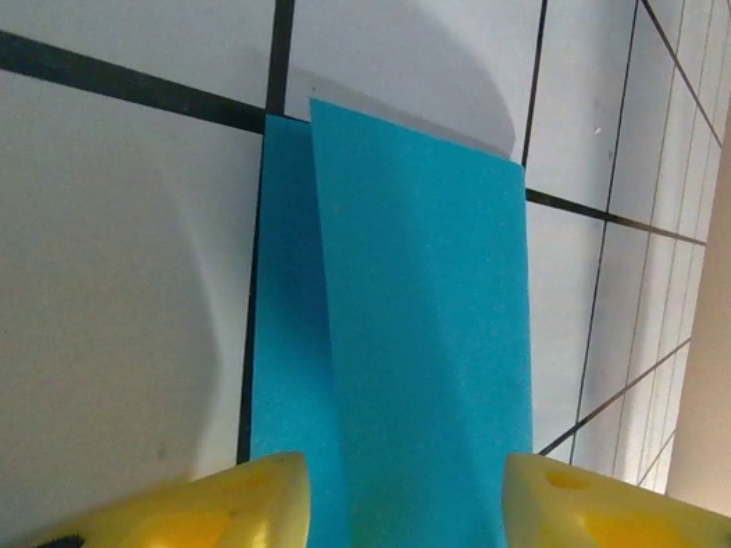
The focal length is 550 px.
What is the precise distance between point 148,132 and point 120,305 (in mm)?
23

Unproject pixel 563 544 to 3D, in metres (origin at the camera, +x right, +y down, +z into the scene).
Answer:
(0.023, 0.032, 0.062)

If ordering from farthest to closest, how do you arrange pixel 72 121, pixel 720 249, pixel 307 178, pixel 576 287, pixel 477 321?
pixel 720 249, pixel 576 287, pixel 477 321, pixel 307 178, pixel 72 121

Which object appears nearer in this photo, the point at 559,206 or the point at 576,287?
the point at 559,206

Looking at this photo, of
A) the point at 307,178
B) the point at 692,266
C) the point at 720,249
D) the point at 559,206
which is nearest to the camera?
the point at 307,178

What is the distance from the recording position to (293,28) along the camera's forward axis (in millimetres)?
89

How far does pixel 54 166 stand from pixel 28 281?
0.53 inches

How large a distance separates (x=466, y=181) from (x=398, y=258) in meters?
0.032

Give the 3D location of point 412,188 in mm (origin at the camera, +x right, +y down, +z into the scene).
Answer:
(10, -17, 112)

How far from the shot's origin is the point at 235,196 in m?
0.085

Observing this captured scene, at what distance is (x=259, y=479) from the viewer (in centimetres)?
8.2

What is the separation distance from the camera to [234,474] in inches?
3.22

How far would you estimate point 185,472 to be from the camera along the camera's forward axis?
0.085 metres

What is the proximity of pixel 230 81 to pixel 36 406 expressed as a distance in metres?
0.050

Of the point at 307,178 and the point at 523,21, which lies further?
the point at 523,21

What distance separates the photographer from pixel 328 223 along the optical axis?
0.094 m

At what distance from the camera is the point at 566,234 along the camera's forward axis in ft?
0.673

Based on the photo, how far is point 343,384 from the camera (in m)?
0.099

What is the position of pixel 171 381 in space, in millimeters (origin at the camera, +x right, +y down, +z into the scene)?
(-28, 16, 81)

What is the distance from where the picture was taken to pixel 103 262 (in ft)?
0.232

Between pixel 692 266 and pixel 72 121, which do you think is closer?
pixel 72 121

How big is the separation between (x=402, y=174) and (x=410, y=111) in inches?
0.65

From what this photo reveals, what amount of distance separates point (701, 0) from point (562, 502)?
0.397 metres
